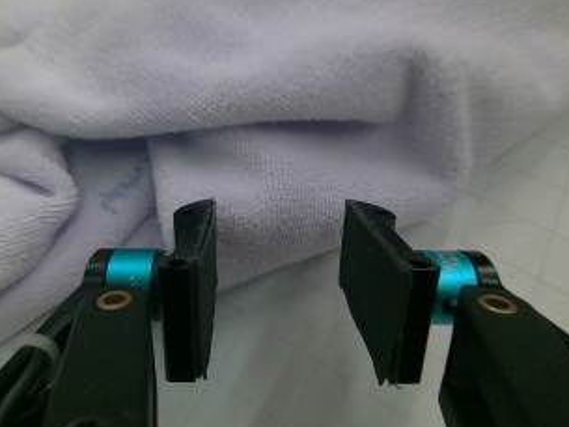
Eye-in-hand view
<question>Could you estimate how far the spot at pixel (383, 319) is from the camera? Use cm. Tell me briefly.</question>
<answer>About 8.0 centimeters.</answer>
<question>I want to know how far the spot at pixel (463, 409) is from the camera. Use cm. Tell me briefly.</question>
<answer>Roughly 7.2 centimeters.</answer>
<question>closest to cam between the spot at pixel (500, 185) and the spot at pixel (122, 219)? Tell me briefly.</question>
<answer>The spot at pixel (122, 219), I think.</answer>
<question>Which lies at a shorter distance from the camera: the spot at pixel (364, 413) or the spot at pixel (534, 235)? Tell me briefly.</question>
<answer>The spot at pixel (364, 413) is in front.</answer>
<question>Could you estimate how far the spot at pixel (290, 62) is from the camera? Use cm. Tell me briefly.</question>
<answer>Looks like 10.9 centimeters.</answer>
